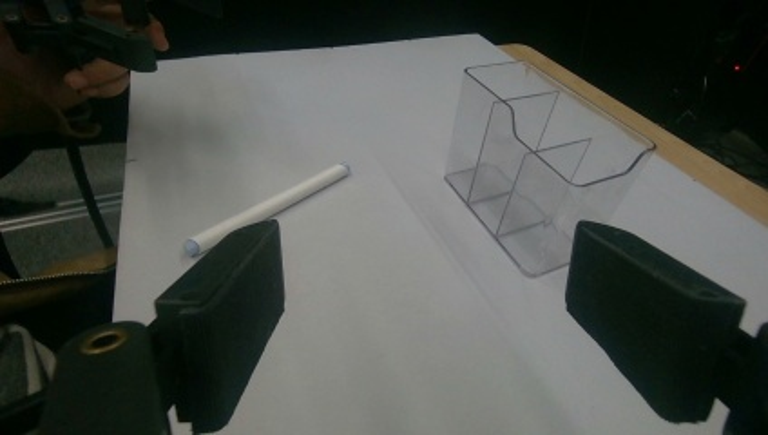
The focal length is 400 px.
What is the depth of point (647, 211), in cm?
35.4
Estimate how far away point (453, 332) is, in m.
0.248
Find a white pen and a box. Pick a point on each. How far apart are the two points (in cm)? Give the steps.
White pen: pixel (308, 187), depth ≈ 32.3 cm
Box: pixel (547, 158), depth ≈ 26.3 cm
Gap across the image ≈ 17.2 cm
Depth gap = 32.3 − 26.3 = 6.0 cm
Total distance = √(gap across the image² + depth gap²) = √(17.2² + 6.0²) = 18.2 cm
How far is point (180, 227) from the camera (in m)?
0.293
